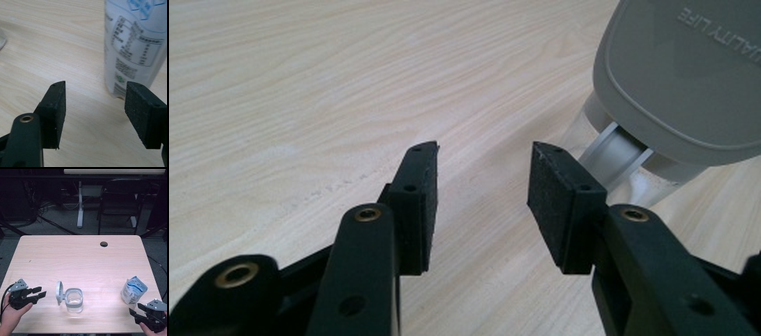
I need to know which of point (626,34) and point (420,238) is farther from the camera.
Point (626,34)
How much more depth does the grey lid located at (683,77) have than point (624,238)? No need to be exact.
0.05 m
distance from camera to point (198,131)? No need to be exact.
0.20 m
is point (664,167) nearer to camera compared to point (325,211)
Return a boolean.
True
